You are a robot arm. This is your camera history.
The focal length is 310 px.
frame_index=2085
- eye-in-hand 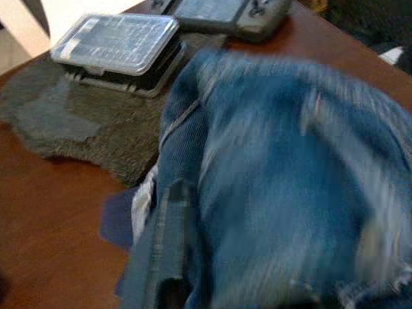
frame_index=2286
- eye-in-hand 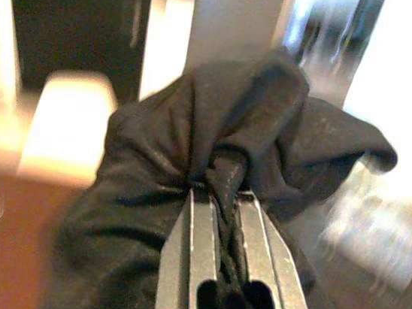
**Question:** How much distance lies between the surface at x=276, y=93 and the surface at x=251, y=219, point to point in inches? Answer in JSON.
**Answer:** {"answer_in": 2.1}

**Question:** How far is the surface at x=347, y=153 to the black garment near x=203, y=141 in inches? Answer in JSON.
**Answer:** {"answer_in": 2.4}

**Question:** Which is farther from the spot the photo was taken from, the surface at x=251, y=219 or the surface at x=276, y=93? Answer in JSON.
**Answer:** {"answer": "surface at x=276, y=93"}

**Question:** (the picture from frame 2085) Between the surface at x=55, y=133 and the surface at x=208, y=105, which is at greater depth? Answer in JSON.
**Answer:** {"answer": "surface at x=55, y=133"}

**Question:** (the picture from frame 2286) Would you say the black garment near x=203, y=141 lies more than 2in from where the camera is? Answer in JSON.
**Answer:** {"answer": true}

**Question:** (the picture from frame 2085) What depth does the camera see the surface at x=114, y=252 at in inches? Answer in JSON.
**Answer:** {"answer_in": 10.4}

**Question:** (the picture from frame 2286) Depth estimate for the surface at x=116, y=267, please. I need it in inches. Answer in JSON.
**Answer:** {"answer_in": 3.8}

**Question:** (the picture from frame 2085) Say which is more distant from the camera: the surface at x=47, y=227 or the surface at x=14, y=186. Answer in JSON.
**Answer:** {"answer": "surface at x=14, y=186"}

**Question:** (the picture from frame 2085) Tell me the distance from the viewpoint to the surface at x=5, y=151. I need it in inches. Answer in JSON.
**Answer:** {"answer_in": 14.9}

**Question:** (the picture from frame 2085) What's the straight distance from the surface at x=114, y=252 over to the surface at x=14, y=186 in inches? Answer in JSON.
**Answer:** {"answer_in": 6.3}

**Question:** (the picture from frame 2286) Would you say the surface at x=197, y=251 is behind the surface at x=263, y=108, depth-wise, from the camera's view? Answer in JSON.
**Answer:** {"answer": false}

